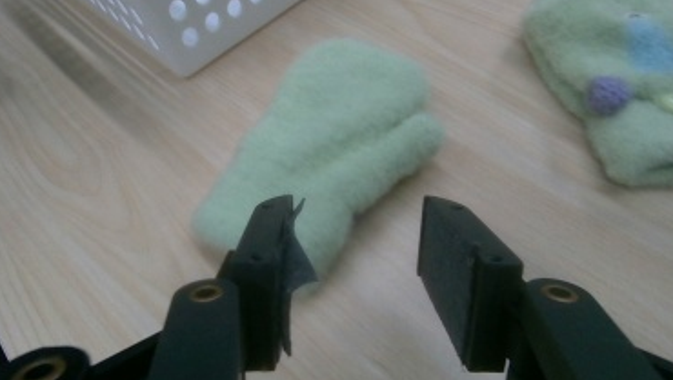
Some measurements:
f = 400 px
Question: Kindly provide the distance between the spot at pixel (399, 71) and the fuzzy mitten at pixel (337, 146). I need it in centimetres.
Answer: 5 cm

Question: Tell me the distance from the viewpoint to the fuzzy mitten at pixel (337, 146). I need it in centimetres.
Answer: 16 cm

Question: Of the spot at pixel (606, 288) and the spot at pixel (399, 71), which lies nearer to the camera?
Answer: The spot at pixel (606, 288)

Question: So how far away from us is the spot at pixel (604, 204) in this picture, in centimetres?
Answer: 16 cm

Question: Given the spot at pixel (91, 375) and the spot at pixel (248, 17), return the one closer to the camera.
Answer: The spot at pixel (91, 375)

